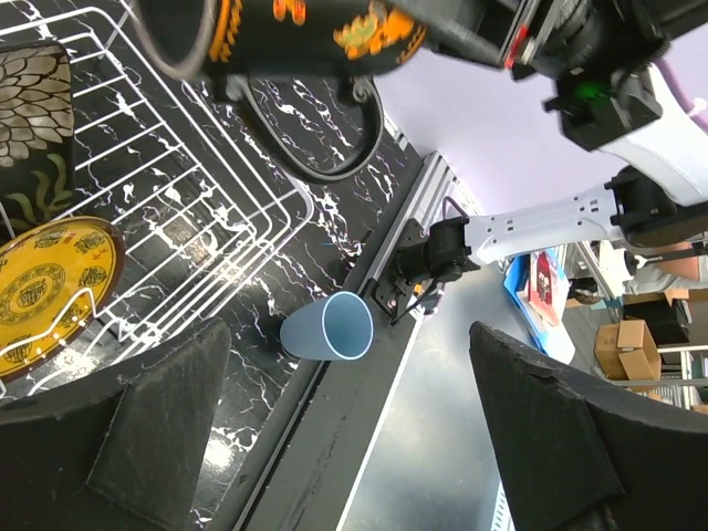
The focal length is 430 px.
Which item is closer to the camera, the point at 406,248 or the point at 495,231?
the point at 495,231

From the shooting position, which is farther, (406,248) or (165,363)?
(406,248)

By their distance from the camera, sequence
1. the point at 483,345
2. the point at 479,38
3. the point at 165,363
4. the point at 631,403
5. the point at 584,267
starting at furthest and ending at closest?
1. the point at 584,267
2. the point at 479,38
3. the point at 483,345
4. the point at 165,363
5. the point at 631,403

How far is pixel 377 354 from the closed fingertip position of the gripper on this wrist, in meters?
0.530

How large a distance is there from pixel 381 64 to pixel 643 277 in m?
1.647

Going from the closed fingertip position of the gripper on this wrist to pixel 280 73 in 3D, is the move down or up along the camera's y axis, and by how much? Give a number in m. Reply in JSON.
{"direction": "up", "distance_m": 0.103}

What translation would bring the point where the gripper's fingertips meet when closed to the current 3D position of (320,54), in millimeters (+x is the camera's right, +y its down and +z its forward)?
(-13, -109, 30)

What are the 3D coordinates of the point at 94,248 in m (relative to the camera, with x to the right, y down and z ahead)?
(-0.217, -0.018, 0.355)

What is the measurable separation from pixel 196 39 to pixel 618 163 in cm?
86.3

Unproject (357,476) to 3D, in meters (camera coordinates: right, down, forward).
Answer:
(0.003, 0.283, 0.587)

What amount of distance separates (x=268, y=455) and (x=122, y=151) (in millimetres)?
384

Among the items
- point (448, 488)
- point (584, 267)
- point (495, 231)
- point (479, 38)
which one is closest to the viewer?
point (479, 38)

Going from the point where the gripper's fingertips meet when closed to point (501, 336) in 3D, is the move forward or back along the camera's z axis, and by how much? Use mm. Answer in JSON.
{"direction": "back", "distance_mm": 27}

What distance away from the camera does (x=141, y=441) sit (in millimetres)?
87

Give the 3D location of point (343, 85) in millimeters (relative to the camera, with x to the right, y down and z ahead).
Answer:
(-6, -91, 213)

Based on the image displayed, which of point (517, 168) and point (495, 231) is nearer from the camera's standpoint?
point (495, 231)

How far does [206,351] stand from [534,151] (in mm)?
872

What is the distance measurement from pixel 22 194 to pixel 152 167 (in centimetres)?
15.1

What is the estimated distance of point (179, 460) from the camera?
0.106 m

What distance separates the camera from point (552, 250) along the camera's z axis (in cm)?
118.2

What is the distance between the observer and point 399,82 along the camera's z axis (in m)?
0.854

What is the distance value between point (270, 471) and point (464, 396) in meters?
0.421

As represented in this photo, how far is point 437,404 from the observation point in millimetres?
740

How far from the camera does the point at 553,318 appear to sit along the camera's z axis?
1089 millimetres

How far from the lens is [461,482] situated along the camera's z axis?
2.425 ft

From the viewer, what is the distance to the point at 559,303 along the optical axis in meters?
1.132

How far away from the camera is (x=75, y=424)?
2.60 inches
